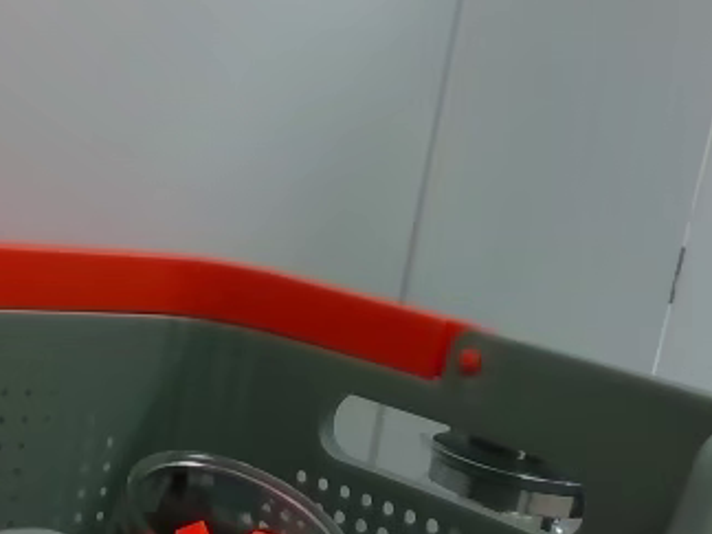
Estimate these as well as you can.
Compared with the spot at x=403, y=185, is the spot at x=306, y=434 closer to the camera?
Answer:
Yes
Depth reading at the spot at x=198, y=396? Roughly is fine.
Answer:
~53 cm
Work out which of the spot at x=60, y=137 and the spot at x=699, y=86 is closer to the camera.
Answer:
The spot at x=60, y=137
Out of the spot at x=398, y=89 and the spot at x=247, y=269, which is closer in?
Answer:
The spot at x=247, y=269
